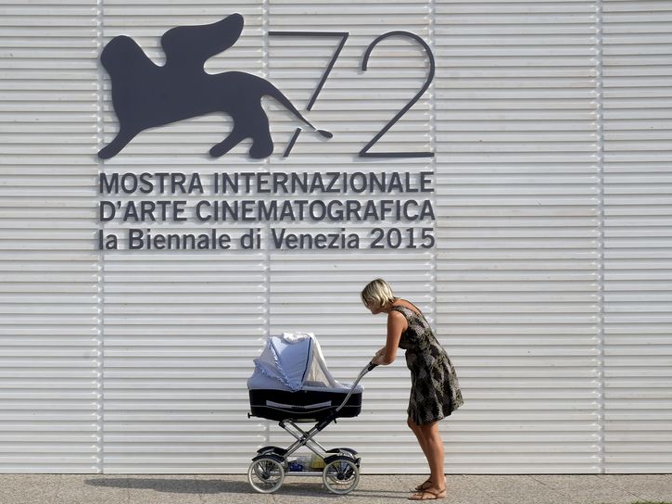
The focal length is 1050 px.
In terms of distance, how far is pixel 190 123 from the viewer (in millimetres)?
9341

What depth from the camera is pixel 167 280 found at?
928 centimetres

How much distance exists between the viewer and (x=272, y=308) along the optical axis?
9.32m

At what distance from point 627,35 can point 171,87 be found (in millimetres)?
4133

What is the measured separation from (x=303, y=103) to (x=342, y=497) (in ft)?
11.3

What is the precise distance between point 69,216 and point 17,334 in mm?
1147

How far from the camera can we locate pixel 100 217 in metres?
9.26

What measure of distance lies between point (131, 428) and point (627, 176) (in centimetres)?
497

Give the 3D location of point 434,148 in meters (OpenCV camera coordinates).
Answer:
(0.88, -0.92, 9.40)

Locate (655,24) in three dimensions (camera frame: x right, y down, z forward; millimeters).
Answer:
(2883, -2052, 9486)

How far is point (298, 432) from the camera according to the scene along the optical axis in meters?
9.33

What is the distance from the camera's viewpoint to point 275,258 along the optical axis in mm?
9324

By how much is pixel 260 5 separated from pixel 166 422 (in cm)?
381

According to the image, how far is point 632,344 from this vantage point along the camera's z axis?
944 centimetres

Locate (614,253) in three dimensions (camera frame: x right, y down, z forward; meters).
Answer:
(2.50, 0.01, 9.44)

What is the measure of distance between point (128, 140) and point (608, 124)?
430cm

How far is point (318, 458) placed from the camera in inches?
333

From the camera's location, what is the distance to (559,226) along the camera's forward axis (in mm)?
9423
